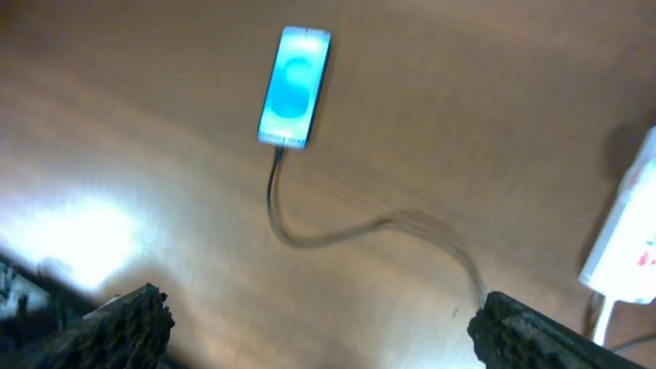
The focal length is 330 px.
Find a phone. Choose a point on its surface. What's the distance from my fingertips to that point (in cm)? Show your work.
Where the fingertips would meet: at (324, 305), depth ≈ 9.5 cm
Phone: at (301, 56), depth ≈ 48.1 cm
Ahead = object depth - fingertip depth = 48.1 - 9.5 = 38.6 cm
Right of the fingertips ≈ -3.3 cm
Down from the fingertips ≈ -21.8 cm
Straight-line distance = sqrt(ahead^2 + right^2 + down^2) = sqrt(38.6^2 + (-3.3)^2 + (-21.8)^2) = 44.5 cm
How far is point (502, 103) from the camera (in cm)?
43.1
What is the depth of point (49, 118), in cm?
56.6
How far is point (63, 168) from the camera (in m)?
0.552
